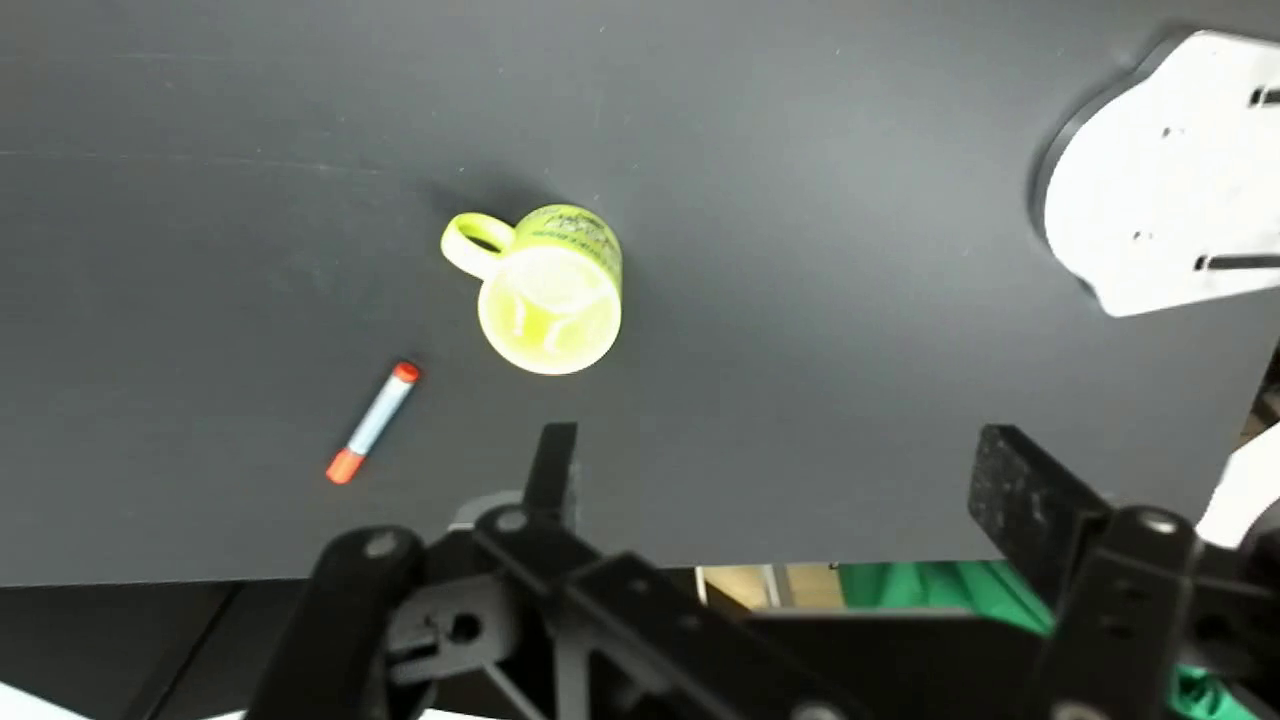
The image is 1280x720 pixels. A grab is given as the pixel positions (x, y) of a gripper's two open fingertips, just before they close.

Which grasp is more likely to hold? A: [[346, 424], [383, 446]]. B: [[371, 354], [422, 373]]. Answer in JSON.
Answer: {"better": "A", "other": "off_balance"}

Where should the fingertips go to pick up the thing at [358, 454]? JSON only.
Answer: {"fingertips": [[356, 406], [397, 428]]}

